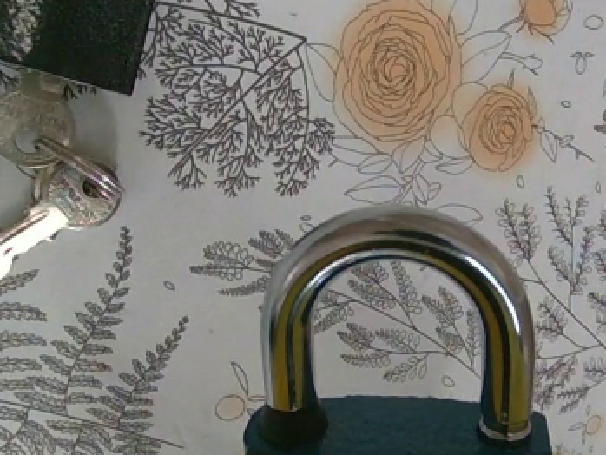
What is the depth value of pixel x=428, y=283? In inches, please. Digits only.
8.2
Report the depth value at pixel x=118, y=52. In inches, please. Digits only.
5.7
How long would a straight line from pixel x=438, y=117 to pixel x=176, y=21 be? In inches, please. Digits only.
3.1
Estimate how far from the lens pixel x=254, y=56 is. In inches, please. Digits only.
6.7
